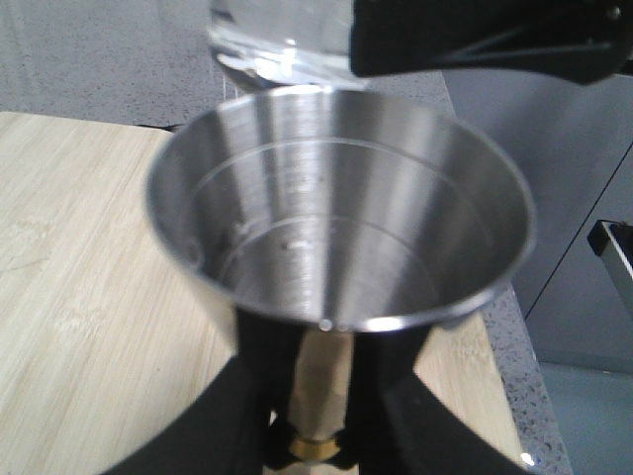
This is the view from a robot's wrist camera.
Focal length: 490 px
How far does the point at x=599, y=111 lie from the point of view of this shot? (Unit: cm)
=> about 76.9 cm
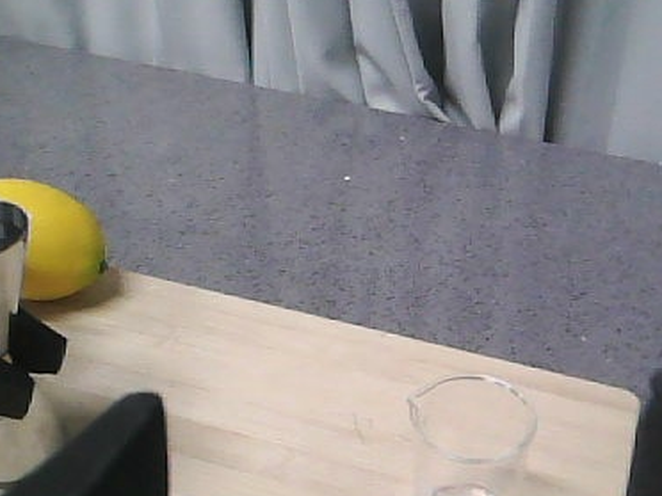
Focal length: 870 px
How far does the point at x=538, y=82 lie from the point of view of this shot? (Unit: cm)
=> about 69.6 cm
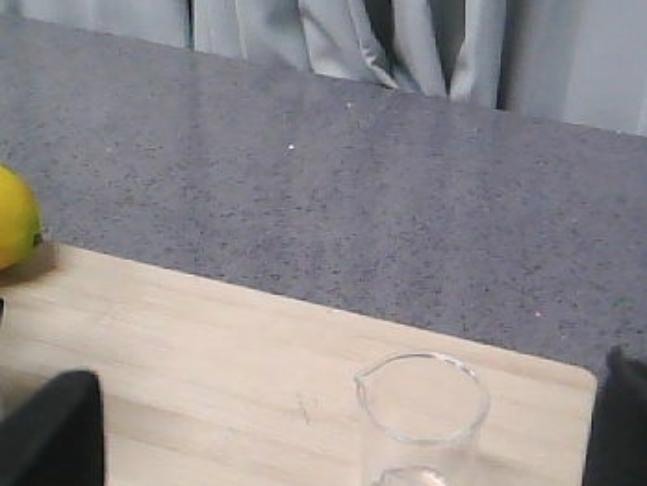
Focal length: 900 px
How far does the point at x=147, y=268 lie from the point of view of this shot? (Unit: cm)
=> about 50.4 cm
